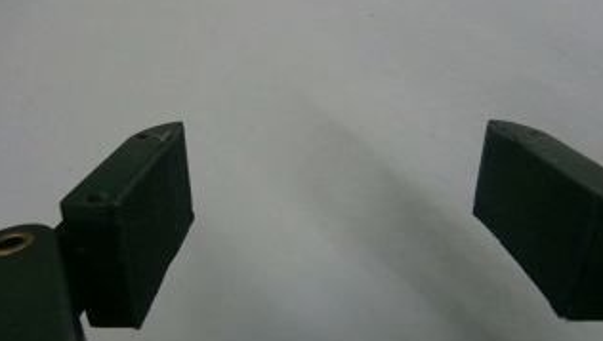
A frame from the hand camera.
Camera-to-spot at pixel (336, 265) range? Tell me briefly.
Roughly 13.6 centimetres from the viewpoint.
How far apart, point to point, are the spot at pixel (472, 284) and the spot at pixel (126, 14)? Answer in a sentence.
They're about 19.2 centimetres apart.
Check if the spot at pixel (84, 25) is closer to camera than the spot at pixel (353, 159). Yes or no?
No
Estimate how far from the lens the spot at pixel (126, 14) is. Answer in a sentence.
The spot at pixel (126, 14) sits about 20.1 centimetres away.
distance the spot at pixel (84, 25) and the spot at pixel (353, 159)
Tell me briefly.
About 15.5 centimetres.
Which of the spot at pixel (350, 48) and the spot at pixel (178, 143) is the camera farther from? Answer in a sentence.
The spot at pixel (350, 48) is further.
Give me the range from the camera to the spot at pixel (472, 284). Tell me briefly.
Approximately 12.5 centimetres.
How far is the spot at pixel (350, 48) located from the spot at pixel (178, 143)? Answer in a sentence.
That's roughly 9.4 centimetres.
